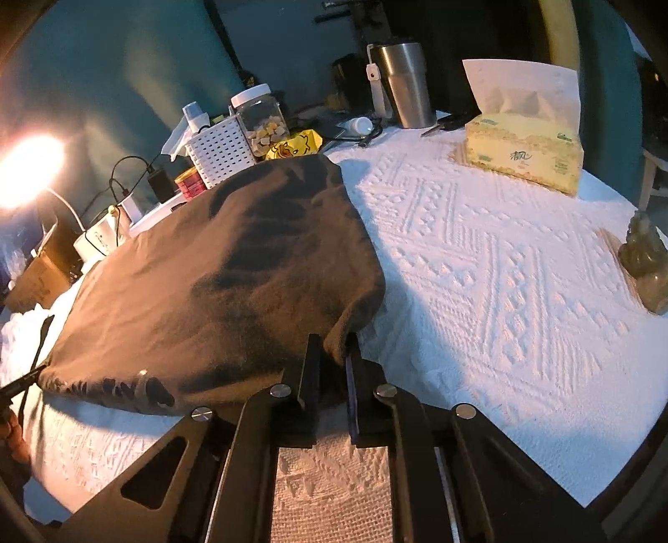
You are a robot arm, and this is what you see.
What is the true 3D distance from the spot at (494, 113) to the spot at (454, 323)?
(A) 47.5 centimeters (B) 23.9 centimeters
(B) 23.9 centimeters
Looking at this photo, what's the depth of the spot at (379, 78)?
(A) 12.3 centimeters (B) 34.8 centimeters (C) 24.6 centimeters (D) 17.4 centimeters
(B) 34.8 centimeters
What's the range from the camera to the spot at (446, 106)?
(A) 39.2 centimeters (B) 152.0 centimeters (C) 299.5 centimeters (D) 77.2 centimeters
(A) 39.2 centimeters
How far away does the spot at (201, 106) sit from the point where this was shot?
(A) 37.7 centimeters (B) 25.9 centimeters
(A) 37.7 centimeters
